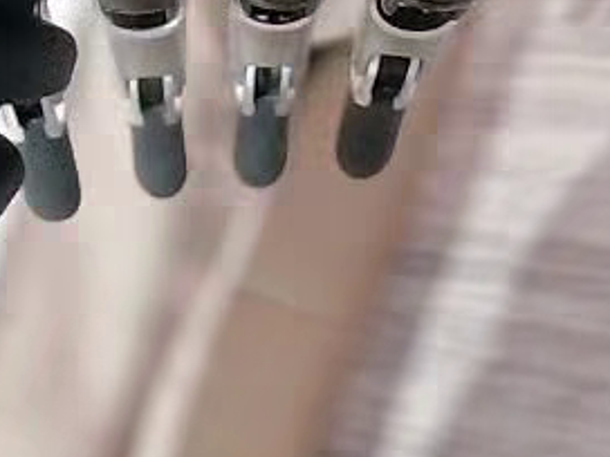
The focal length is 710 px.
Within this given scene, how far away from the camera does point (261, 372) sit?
1.359 ft

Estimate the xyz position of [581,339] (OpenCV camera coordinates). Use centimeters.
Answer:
(23.1, 9.7, 64.4)

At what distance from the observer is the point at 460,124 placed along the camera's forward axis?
27.31 inches

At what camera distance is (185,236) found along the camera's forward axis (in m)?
0.355

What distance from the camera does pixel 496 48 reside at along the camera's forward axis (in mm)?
716

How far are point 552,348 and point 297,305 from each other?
0.305 meters

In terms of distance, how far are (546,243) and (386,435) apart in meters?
0.219

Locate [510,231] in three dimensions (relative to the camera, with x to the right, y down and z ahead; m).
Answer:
(0.177, 0.006, 0.671)

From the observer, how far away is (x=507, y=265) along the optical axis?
66.1 centimetres

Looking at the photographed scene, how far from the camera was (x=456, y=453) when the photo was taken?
610 millimetres

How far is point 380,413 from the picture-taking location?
0.620 metres

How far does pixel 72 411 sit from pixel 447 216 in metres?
0.442

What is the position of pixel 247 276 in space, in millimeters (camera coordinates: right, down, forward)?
(-33, 29, 419)

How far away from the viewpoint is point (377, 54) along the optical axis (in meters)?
0.152

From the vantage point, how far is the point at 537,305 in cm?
65.1
